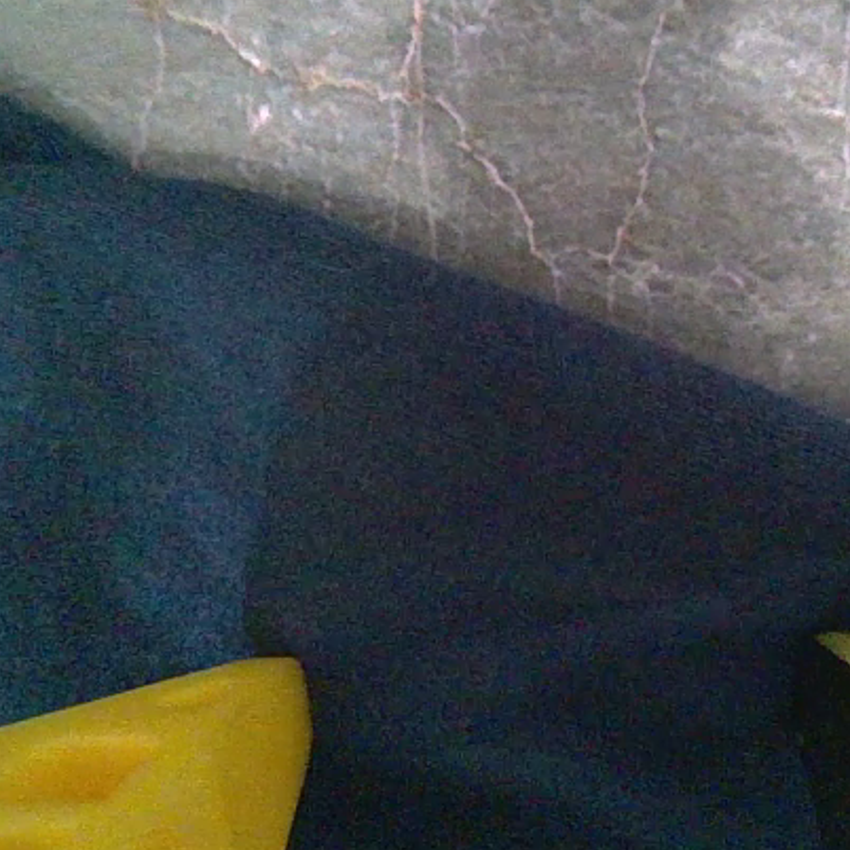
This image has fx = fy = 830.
Q1. Fingertips to the navy garment at (x=195, y=428), what's the distance in inches? Number only.
A1. 1.8

